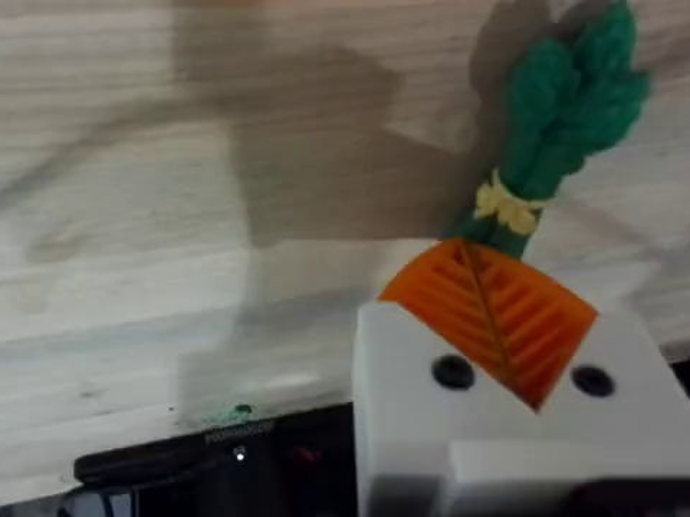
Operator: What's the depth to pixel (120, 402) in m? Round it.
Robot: roughly 0.23 m
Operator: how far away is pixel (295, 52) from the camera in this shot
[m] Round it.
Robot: roughly 0.12 m
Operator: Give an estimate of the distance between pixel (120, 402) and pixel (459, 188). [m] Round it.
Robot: roughly 0.18 m
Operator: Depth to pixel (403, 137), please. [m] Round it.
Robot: roughly 0.15 m
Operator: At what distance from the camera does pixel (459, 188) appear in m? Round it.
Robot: roughly 0.17 m
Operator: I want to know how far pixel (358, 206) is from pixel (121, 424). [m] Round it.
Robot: roughly 0.17 m
